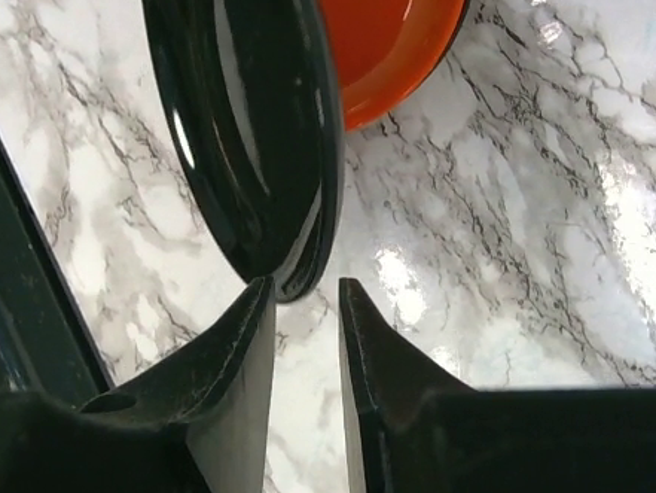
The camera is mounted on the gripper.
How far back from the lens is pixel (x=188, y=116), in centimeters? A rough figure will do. 23 cm
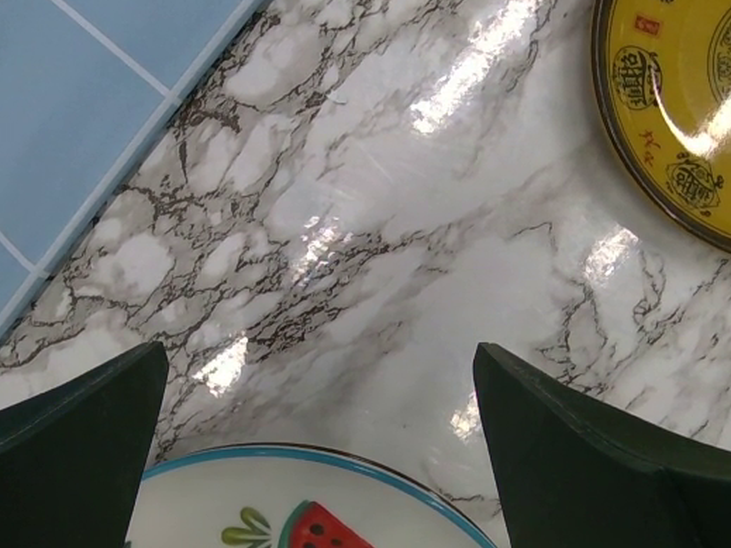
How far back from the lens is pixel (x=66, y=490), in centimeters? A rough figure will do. 9 cm
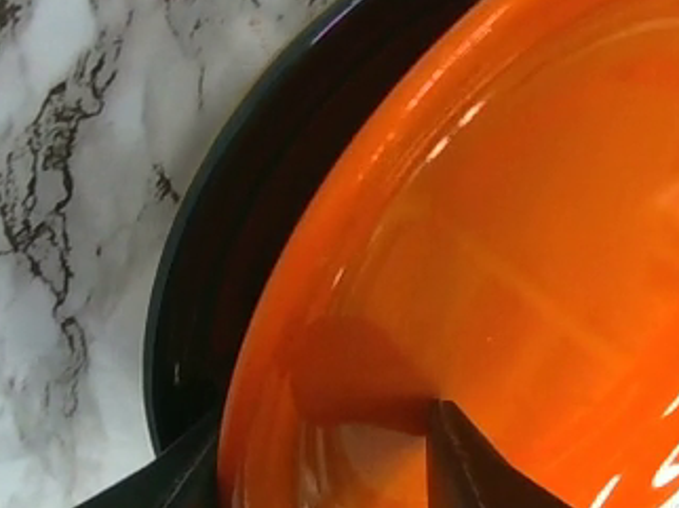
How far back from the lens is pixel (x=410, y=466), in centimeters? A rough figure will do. 15 cm
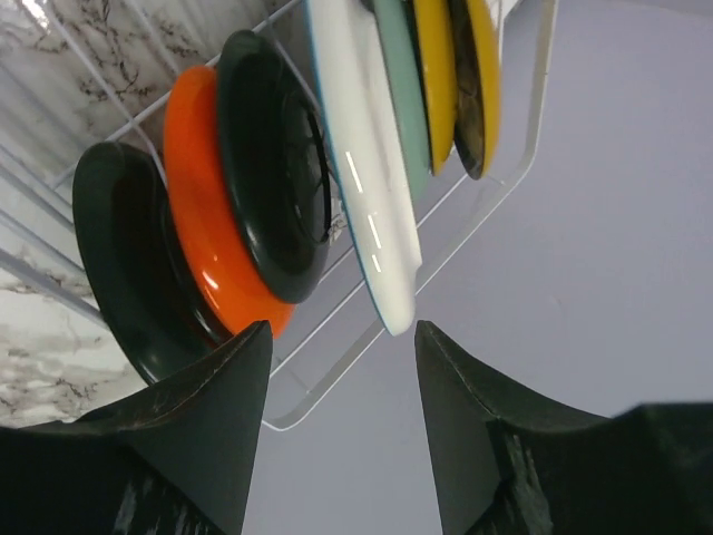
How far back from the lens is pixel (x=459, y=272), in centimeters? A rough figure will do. 43 cm
